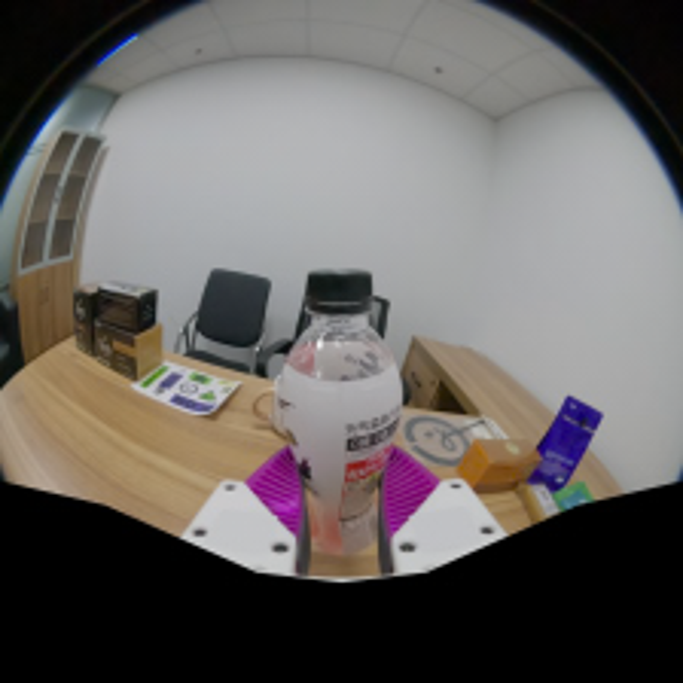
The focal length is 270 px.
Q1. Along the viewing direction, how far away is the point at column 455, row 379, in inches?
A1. approx. 34.8 in

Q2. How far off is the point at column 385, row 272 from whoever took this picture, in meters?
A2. approx. 1.608 m

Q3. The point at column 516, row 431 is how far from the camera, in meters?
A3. approx. 0.594 m

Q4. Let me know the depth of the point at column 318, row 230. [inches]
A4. approx. 59.2 in

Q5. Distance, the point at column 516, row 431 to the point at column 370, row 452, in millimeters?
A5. approx. 717 mm

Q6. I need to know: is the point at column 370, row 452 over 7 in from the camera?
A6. no

